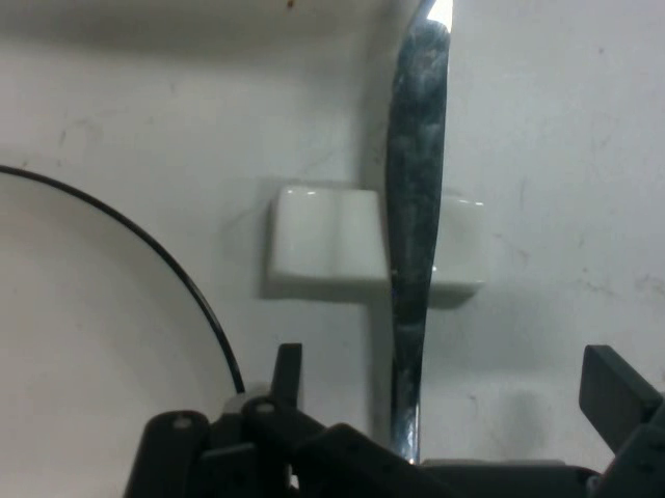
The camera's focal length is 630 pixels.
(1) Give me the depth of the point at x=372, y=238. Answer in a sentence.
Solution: The distance between the lens and the point at x=372, y=238 is 21.5 centimeters.
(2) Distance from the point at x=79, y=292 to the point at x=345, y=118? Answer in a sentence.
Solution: Between the point at x=345, y=118 and the point at x=79, y=292, the distance is 11.5 centimeters.
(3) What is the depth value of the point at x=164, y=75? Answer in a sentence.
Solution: The range from the camera to the point at x=164, y=75 is 23.8 centimeters.
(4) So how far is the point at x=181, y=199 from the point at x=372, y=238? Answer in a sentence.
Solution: As the crow flies, the point at x=181, y=199 to the point at x=372, y=238 is 7.2 centimeters.
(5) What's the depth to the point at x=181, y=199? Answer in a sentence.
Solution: From the viewpoint of this photo, the point at x=181, y=199 is 22.9 centimeters away.
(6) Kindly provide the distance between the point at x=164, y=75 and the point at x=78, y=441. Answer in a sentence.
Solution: The Euclidean distance from the point at x=164, y=75 to the point at x=78, y=441 measures 13.4 centimeters.
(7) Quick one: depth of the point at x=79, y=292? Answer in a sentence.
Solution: From the viewpoint of this photo, the point at x=79, y=292 is 21.9 centimeters away.
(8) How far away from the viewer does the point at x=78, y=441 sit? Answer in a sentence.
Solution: The point at x=78, y=441 lies at roughly 20.9 centimeters from the camera.
